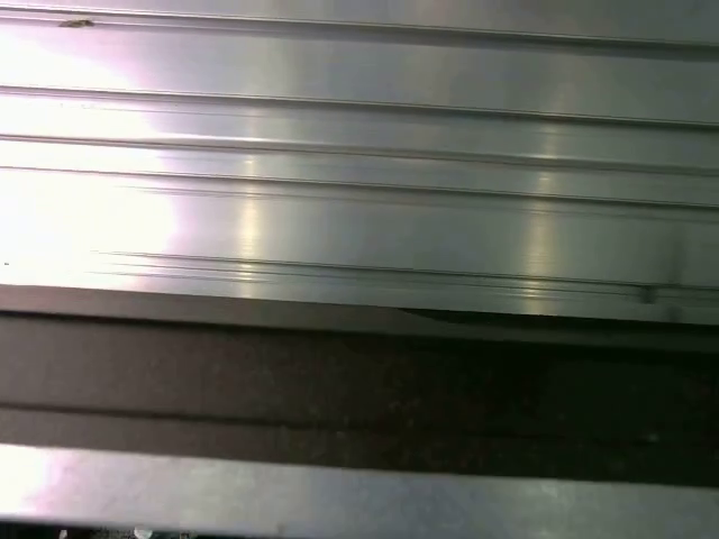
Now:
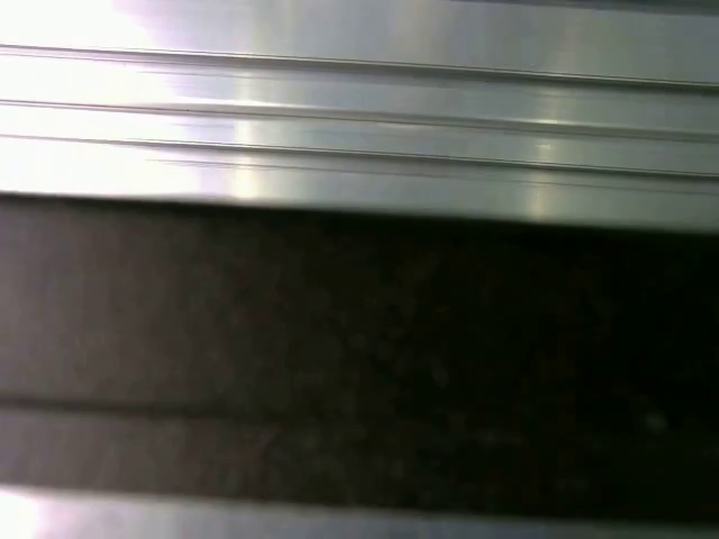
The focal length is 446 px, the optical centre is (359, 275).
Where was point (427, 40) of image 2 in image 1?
[431, 80]
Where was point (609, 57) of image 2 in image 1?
[604, 95]
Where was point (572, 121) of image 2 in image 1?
[570, 155]
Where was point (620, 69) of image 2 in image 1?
[615, 105]
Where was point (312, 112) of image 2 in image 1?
[323, 148]
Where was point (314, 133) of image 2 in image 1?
[324, 167]
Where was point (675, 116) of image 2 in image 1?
[668, 150]
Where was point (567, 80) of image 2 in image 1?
[565, 116]
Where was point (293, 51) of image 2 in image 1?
[305, 90]
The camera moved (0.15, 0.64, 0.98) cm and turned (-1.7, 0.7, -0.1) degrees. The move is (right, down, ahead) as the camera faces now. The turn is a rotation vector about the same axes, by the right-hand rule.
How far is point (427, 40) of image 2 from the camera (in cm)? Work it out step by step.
Same point in image 1: (431, 80)
Lens distortion: small
Corrected for the turn = (431, 80) rotated by (1.7, -0.7, 0.1) degrees = (427, 65)
Disparity in y = 65 − 40 = 25 px
Pixels from centre = 65 − 275 = -210 px
Depth = (focal length × move down − pixels from centre × move ahead) / disparity = (446 × 0.64 − (-210) × 0.98) / 25 = (285.44 − (-205.8)) / 25 = 491.24 / 25 = 19.6 cm
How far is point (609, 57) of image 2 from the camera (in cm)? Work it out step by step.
Same point in image 1: (604, 95)
Lens distortion: small
Corrected for the turn = (604, 95) rotated by (1.7, -0.7, 0.1) degrees = (600, 81)
Disparity in y = 81 − 57 = 24 px
Pixels from centre = 81 − 275 = -194 px
Depth = (focal length × move down − pixels from centre × move ahead) / disparity = (446 × 0.64 − (-194) × 0.98) / 24 = (285.44 − (-190.12)) / 24 = 475.56 / 24 = 19.8 cm
